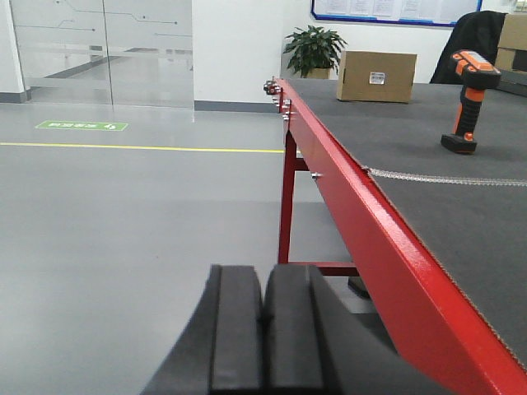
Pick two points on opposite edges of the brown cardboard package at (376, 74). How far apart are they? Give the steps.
Real size: about 12.9 cm
Opposite edges: (375, 100), (377, 53)
Size in the image = sqrt((377 - 375)^2 + (100 - 53)^2) = 47 px
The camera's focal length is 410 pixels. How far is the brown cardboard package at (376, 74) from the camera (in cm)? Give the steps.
Depth = focal length * real size / size in the image = 410 * 12.9 / 47 = 112.5 cm
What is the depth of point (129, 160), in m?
3.173
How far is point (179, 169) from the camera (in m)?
3.060
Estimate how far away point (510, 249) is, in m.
0.488
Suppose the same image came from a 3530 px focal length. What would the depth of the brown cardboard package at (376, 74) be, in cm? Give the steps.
Depth = focal length * real size / size in the image = 3530 * 12.9 / 47 = 968.9 cm
